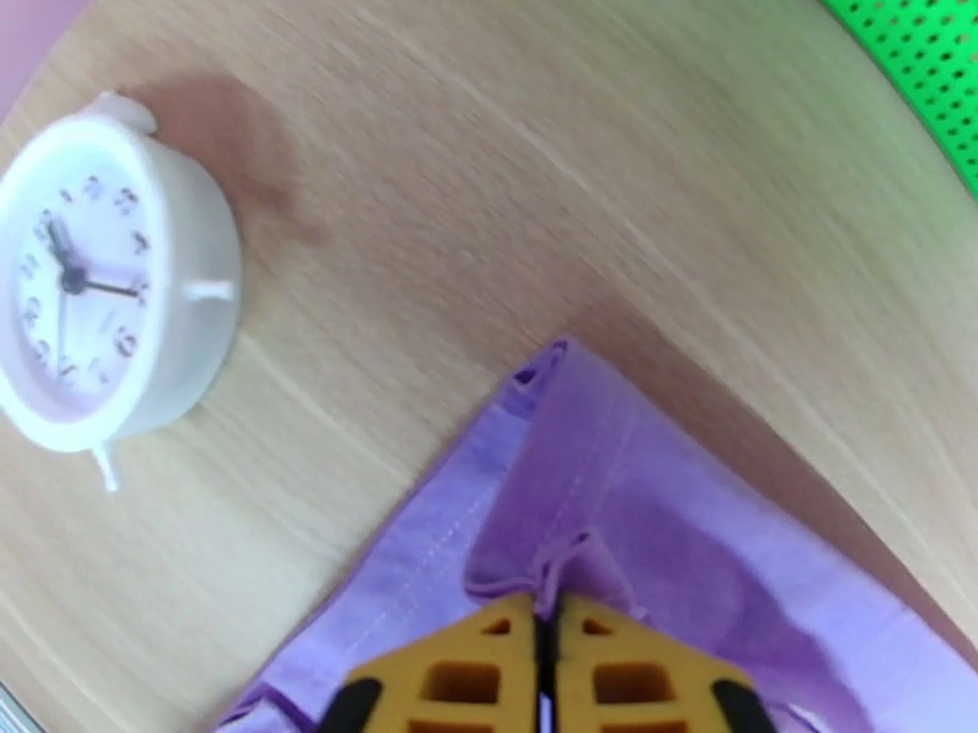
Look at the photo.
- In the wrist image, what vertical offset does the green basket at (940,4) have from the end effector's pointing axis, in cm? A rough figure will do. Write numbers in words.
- up twelve centimetres
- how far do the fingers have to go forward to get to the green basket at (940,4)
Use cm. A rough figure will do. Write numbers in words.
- eight centimetres
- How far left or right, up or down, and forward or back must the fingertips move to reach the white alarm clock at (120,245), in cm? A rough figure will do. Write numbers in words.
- left eleven centimetres; up six centimetres; forward five centimetres
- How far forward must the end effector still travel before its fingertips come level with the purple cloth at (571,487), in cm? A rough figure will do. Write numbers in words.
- six centimetres
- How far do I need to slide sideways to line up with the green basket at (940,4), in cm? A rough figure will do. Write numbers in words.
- right eleven centimetres
